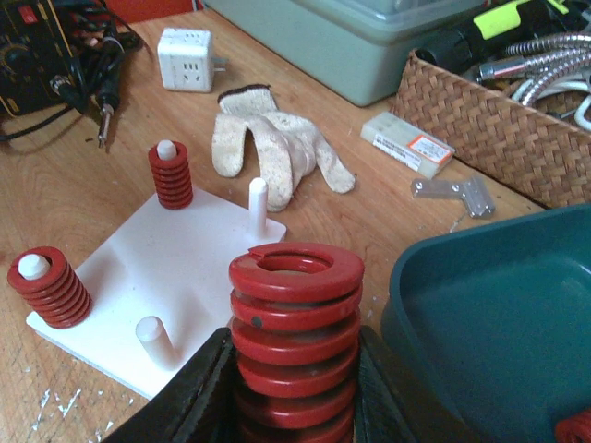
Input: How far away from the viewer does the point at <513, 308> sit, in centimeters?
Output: 29.2
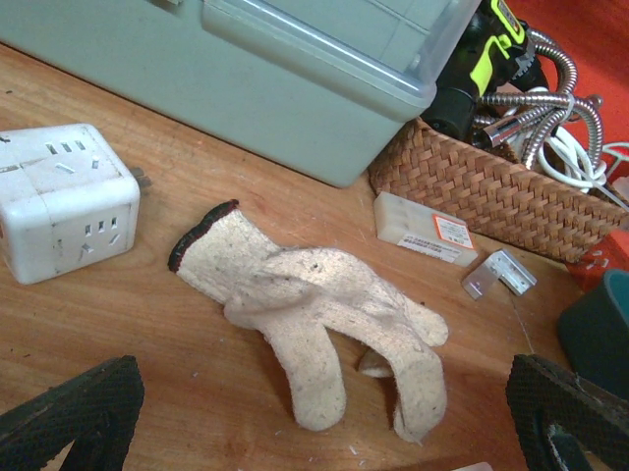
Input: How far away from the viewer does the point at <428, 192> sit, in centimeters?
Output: 35.9
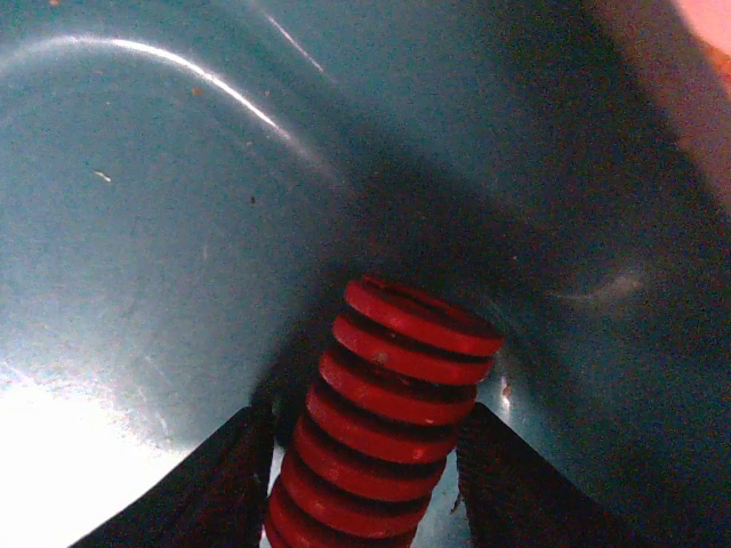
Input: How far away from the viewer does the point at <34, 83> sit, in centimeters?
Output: 7.2
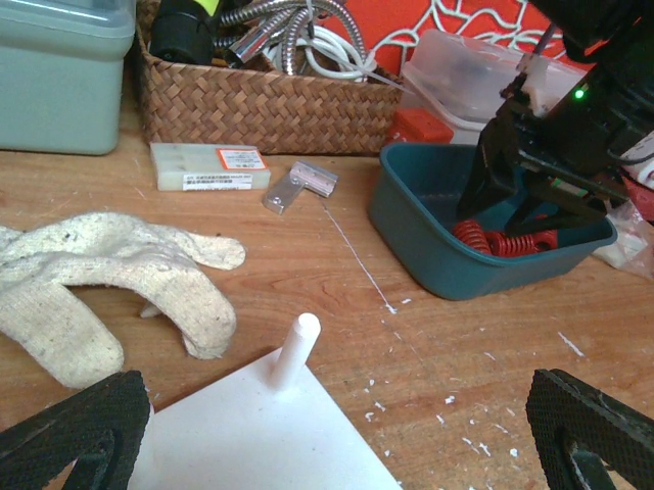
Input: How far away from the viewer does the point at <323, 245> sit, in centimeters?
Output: 34.4
